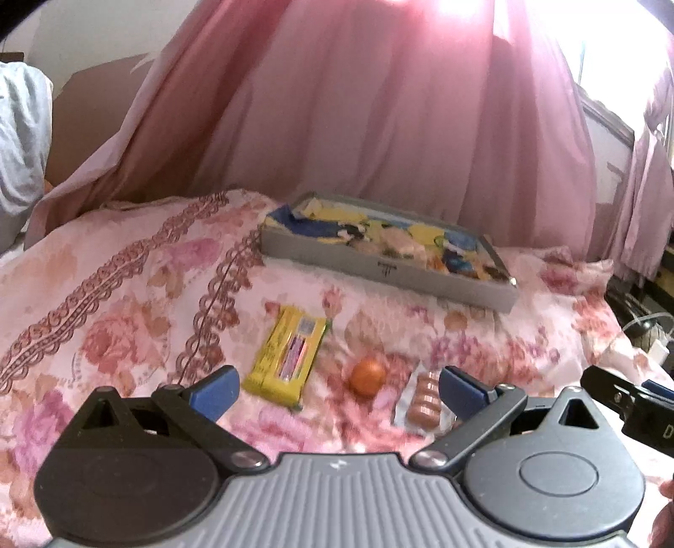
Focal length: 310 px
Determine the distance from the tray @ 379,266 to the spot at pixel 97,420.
My estimate is 34.4 centimeters.
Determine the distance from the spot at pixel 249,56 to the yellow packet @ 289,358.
My estimate is 57.2 centimeters.
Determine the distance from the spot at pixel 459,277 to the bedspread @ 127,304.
My estimate is 39.8 centimeters.
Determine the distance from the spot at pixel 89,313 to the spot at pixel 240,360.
My estimate is 18.8 centimeters.
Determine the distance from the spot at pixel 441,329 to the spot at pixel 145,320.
My estimate is 33.6 centimeters.
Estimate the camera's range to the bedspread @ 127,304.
About 29.5 centimeters from the camera.
